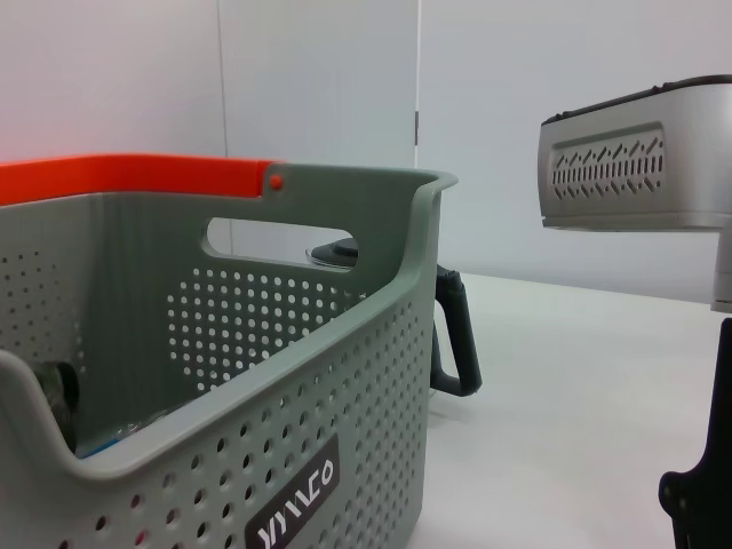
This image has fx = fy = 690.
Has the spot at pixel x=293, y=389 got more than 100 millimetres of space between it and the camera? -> Yep
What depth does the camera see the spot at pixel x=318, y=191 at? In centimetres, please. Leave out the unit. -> 40.8
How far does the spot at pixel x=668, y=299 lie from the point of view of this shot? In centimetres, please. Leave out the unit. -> 79.7
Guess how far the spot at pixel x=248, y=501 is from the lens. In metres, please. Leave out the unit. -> 0.206
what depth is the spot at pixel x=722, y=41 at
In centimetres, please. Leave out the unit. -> 74.4
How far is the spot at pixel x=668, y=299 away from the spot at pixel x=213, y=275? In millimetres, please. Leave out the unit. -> 563
